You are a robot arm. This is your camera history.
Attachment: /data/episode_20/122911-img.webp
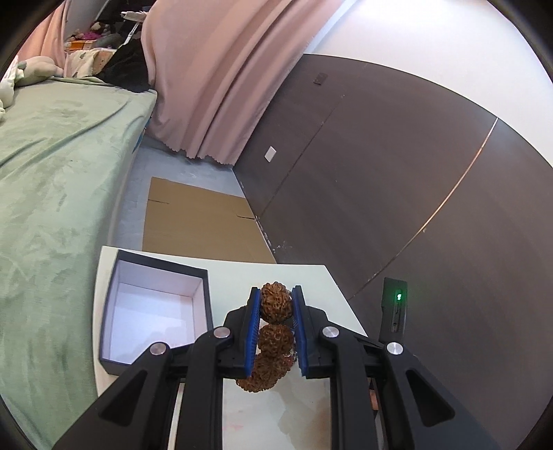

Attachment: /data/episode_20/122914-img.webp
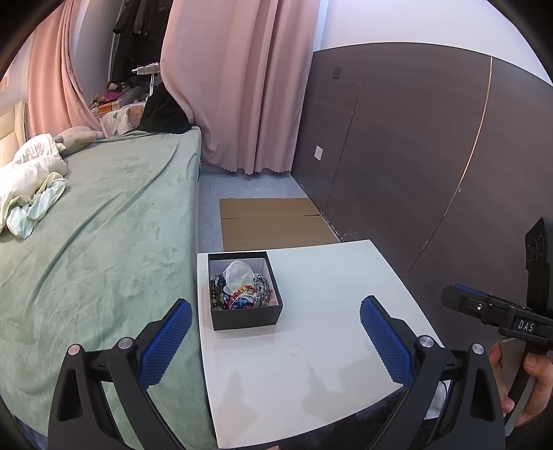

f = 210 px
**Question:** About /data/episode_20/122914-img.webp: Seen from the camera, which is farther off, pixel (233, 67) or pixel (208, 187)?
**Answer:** pixel (208, 187)

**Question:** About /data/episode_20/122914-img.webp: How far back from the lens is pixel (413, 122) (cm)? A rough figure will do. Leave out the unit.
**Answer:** 66

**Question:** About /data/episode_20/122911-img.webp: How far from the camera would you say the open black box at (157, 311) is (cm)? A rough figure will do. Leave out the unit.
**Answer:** 21

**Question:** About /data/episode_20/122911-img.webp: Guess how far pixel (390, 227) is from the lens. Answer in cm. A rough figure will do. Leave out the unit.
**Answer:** 70

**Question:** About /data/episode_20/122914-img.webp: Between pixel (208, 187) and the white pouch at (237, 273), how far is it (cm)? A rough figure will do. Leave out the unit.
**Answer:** 138

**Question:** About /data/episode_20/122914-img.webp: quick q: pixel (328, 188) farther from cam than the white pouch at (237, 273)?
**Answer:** yes

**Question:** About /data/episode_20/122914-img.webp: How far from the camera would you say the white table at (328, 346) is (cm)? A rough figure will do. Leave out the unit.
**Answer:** 31

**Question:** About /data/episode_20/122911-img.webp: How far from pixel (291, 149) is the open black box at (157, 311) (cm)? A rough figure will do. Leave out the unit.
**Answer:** 117

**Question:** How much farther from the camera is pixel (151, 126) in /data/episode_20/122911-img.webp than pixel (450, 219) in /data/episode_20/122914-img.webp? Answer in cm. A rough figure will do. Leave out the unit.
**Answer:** 61

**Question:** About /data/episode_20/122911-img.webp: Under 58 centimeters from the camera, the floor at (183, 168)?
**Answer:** no

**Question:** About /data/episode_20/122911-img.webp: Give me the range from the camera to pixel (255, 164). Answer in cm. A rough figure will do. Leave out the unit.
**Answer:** 149

